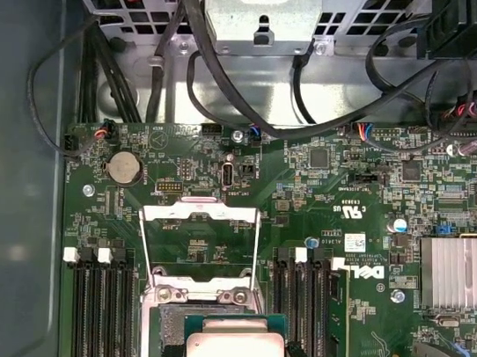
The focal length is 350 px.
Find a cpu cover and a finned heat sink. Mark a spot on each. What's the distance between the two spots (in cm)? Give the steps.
Cpu cover: pixel (168, 212), depth ≈ 21.9 cm
Finned heat sink: pixel (458, 273), depth ≈ 20.6 cm
Gap across the image ≈ 17.8 cm
Depth gap = 21.9 - 20.6 = 1.3 cm
Distance = √(gap across the image² + depth gap²) = √(17.8² + 1.3²) = 17.8 cm
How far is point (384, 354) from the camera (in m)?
0.213
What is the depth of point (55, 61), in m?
0.212
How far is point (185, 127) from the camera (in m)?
0.224
